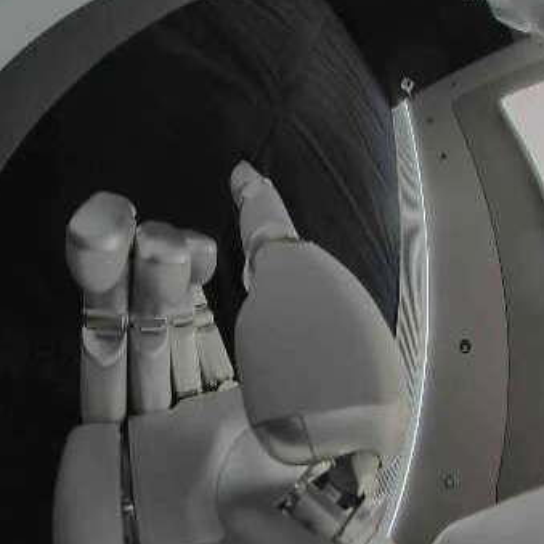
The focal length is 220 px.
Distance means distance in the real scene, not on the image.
Going straight from the spot at pixel (377, 50) to the spot at pixel (162, 93) covers 101.6 in.
Looking through the camera, the spot at pixel (122, 122) is about 17.3 in away.
The distance from the camera to the spot at pixel (125, 138) is 17.7 in.
Of the two, the spot at pixel (377, 50) and the spot at pixel (212, 135), the one nearest the camera is the spot at pixel (212, 135).
The spot at pixel (318, 34) lies at roughly 50.7 in from the camera.
The nearer to the camera, of the spot at pixel (162, 93) and the spot at pixel (419, 167), is the spot at pixel (162, 93).
